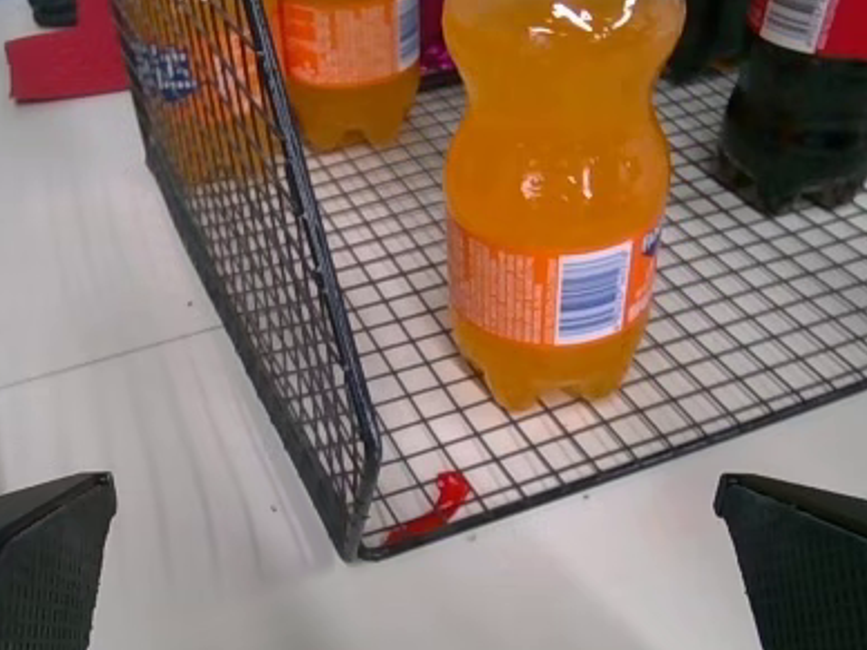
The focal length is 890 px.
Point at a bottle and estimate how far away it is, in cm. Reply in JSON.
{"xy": [566, 12], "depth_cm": 20.7}
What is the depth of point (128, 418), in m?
0.30
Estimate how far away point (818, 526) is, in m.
0.08
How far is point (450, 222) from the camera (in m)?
0.27
